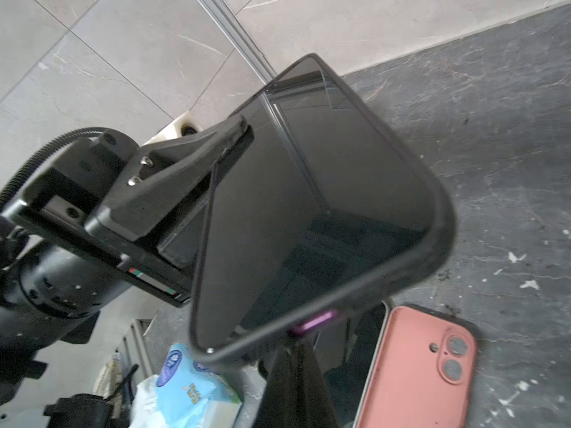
Relative to my fingers, the pink-cased phone located at column 415, row 402 is on my right.
To be level with the pink-cased phone located at column 415, row 402, the gripper must still advance 6.6 cm.
For the fingers to point right at the pink-cased phone located at column 415, row 402, the wrist-cam view says move down.
